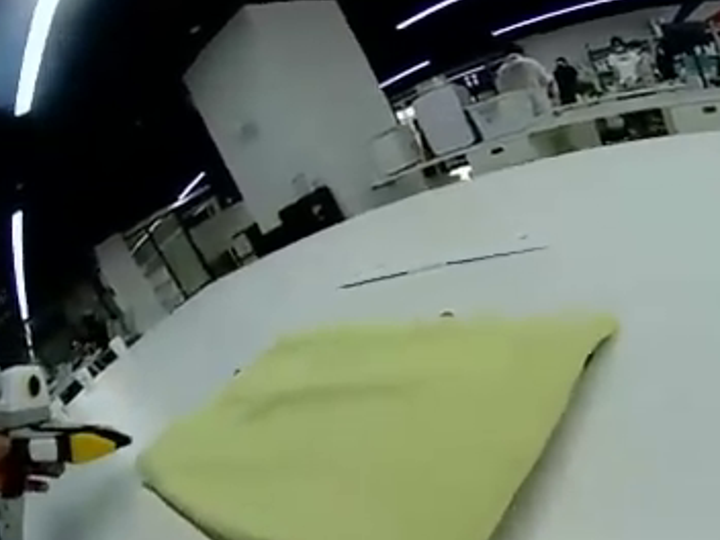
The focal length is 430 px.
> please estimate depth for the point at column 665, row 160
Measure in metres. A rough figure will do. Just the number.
0.53
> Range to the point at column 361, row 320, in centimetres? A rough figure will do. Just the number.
43
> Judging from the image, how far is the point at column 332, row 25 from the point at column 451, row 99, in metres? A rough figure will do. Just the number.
1.57
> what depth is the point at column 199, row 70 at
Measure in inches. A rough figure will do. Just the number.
122
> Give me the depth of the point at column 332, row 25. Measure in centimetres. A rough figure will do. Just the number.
315
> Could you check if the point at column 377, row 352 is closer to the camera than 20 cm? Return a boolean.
False
